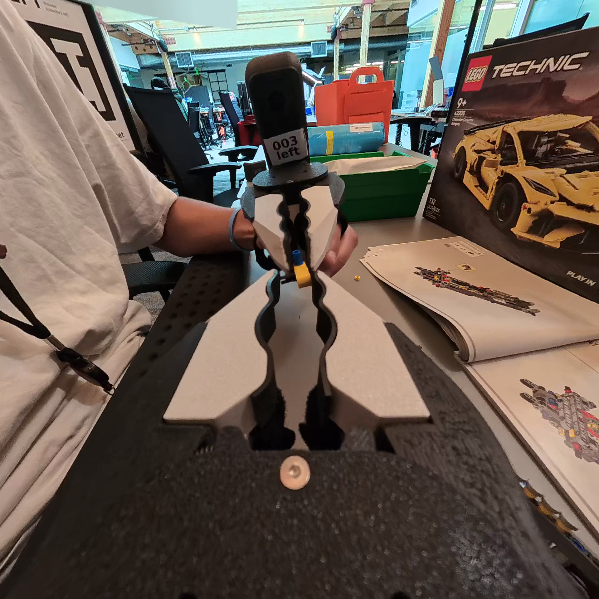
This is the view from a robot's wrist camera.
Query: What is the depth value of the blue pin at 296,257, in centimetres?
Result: Along the camera's viewing axis, the blue pin at 296,257 is 15.2 centimetres out.
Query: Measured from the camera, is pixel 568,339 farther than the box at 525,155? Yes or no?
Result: no
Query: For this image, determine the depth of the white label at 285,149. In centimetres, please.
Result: The white label at 285,149 sits 24.3 centimetres from the camera.
